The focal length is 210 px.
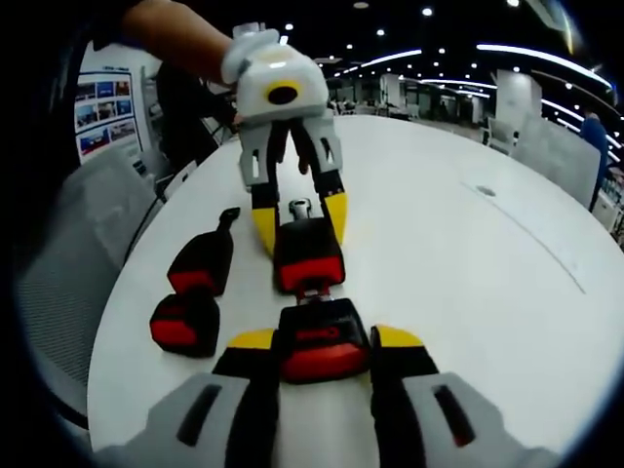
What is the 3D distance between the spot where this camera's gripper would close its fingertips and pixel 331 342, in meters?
0.031

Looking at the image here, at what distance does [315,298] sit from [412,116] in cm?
571.7

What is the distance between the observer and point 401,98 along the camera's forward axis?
170.52 inches

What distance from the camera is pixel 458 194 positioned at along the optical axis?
265 millimetres

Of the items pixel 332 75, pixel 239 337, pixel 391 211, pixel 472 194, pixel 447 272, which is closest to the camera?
pixel 239 337

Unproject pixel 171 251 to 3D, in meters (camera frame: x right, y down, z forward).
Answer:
(-0.189, 0.015, 0.214)

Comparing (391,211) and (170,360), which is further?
(391,211)

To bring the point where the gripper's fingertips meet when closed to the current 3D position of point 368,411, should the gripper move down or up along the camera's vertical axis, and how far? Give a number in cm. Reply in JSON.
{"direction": "down", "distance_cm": 3.3}

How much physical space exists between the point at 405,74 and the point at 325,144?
6.302m

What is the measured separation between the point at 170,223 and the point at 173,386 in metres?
0.266

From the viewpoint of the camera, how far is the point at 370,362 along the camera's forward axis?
0.298ft

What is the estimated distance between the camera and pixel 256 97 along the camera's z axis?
12.2 centimetres

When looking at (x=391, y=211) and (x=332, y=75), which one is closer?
(x=391, y=211)

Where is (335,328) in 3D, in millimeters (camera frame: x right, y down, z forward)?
(9, 48, 103)

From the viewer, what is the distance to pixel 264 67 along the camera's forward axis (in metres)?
0.103

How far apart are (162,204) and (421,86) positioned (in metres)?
6.290

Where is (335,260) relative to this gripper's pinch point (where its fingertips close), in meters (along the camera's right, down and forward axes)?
(0.008, -0.047, 0.015)

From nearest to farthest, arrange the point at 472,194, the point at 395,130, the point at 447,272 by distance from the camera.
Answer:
the point at 447,272 → the point at 472,194 → the point at 395,130

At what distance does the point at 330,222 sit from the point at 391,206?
10.9cm

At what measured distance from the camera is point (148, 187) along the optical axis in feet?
1.071

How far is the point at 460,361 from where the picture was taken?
0.092 m

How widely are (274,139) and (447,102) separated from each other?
6.186 metres

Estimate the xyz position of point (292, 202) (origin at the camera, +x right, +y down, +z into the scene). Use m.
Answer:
(-0.033, -0.047, 0.260)

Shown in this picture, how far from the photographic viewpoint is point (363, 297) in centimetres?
14.5

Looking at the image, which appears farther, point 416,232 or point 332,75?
point 332,75

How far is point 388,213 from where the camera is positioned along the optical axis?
23.3 cm

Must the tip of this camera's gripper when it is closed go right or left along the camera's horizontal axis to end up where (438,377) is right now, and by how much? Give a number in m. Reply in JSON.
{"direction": "right", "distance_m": 0.038}
